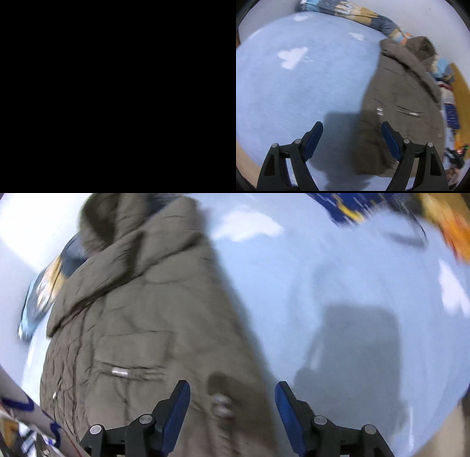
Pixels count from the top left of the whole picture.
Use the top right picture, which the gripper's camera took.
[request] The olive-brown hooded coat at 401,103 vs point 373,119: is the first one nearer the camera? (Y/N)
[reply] N
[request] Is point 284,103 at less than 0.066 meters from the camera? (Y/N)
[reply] N
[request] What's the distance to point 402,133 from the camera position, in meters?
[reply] The estimated depth of point 402,133 from the camera is 0.158 meters.
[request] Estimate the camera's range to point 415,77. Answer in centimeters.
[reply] Point 415,77 is at a depth of 27.7 centimeters.
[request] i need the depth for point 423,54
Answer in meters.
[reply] The z-distance from the camera to point 423,54 is 0.446 meters.
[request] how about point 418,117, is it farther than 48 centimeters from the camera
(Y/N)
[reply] N
